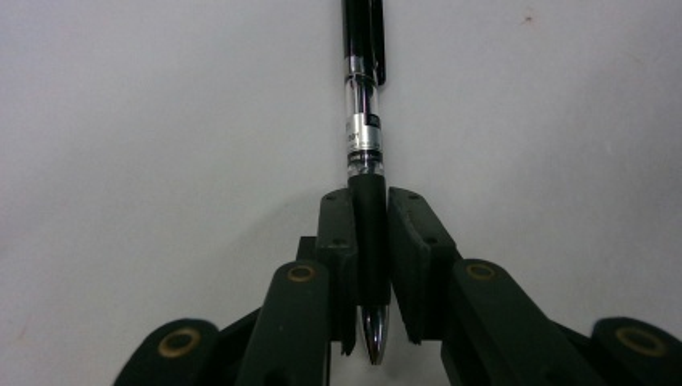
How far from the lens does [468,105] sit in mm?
131

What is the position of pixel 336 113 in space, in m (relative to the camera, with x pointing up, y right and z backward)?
(0.029, -0.002, -0.129)

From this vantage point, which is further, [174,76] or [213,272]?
[174,76]

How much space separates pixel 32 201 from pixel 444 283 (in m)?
0.134

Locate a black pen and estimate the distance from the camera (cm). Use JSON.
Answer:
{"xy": [365, 137], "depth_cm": 9.8}

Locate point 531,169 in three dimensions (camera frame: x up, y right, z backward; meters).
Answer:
(0.008, 0.068, -0.124)

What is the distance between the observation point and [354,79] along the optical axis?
0.339ft

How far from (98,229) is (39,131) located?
1.77 inches

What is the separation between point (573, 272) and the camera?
11.4cm

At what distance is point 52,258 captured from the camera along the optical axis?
11.1 centimetres

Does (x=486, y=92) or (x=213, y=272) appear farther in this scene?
(x=486, y=92)

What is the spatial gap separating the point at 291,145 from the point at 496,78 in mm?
83

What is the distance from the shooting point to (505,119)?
5.11 inches

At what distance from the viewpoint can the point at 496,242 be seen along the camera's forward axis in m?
0.117

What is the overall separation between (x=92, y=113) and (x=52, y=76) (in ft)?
0.077

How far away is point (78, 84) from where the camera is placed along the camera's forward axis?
129 millimetres

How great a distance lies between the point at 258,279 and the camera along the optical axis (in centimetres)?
11.1
